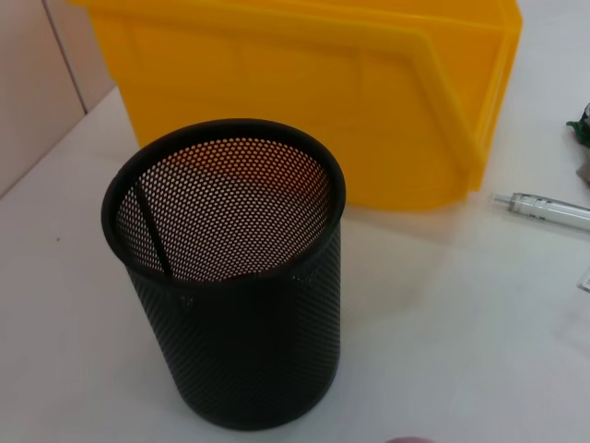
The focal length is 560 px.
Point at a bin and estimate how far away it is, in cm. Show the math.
Location: (222, 214)
Opposite edges: (187, 128), (317, 401)
Span in pixels = √((317 − 187)² + (401 − 128)²) = 302 px
True span ≈ 12.6 cm
Depth = focal length × true span ÷ span in pixels = 560 × 12.6 ÷ 302 = 23.4 cm
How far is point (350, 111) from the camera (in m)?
0.270
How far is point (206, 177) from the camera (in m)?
0.233
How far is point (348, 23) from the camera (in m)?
0.234
